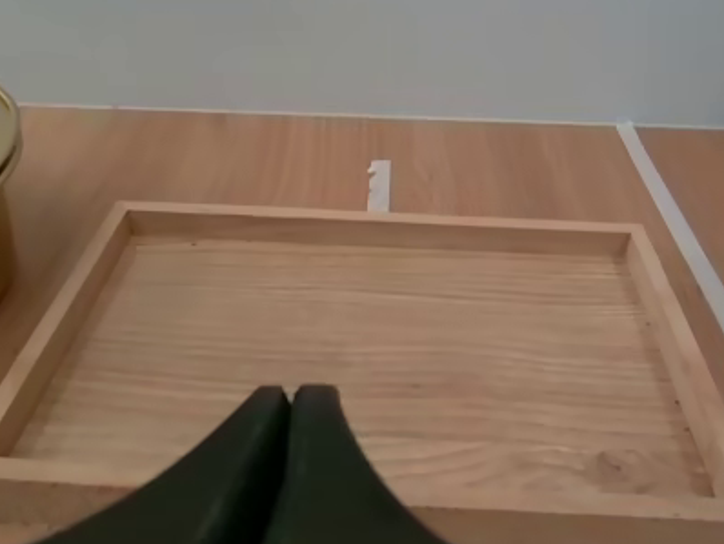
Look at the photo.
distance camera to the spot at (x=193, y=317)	12.1 in
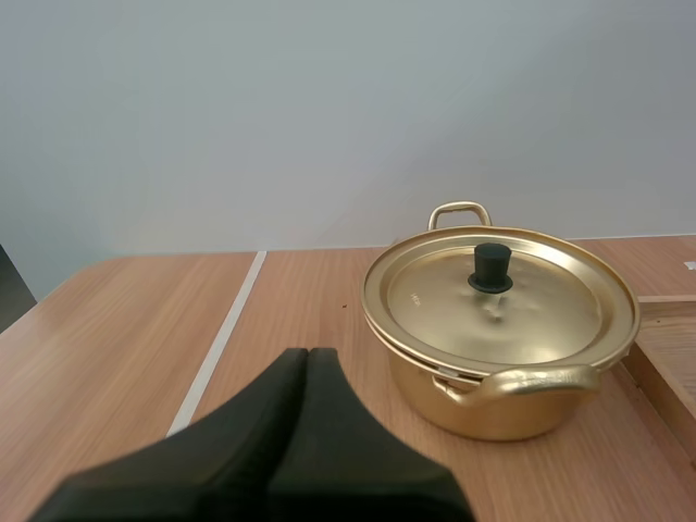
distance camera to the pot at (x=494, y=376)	8.1 in
